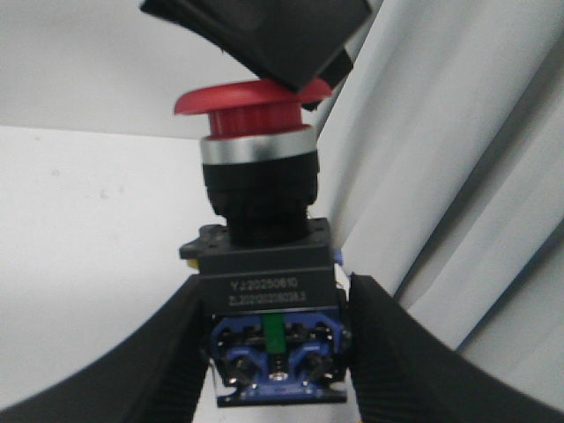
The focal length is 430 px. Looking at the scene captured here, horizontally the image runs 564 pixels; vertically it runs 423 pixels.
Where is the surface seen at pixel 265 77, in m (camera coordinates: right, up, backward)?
(-0.003, 0.028, -0.099)

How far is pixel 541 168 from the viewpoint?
1.272ft

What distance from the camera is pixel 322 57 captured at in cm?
9.4

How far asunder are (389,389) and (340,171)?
2.024 ft

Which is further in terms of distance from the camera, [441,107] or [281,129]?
[441,107]

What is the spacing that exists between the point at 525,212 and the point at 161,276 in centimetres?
41.8

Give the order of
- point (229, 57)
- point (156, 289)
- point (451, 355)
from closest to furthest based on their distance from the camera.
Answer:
point (451, 355), point (156, 289), point (229, 57)

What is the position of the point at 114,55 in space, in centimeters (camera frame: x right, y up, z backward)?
(-25.2, 22.2, -66.8)

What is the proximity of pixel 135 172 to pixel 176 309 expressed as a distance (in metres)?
0.638

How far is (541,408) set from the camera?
6.0 centimetres

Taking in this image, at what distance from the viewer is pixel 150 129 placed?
2.574 feet

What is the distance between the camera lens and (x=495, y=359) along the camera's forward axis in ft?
1.516

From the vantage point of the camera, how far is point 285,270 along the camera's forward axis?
101mm

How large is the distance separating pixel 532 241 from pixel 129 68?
603 millimetres

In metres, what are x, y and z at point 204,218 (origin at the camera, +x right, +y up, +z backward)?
(-0.114, -0.026, -0.667)

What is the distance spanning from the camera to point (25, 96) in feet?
2.199

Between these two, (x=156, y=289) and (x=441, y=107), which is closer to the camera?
(x=441, y=107)

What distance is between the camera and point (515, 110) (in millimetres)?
437

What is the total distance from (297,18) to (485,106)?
0.411 meters

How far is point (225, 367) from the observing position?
0.106m

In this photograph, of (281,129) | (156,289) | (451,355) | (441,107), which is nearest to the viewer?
(451,355)

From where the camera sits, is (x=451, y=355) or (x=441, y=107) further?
(x=441, y=107)

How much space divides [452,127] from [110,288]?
0.435 m
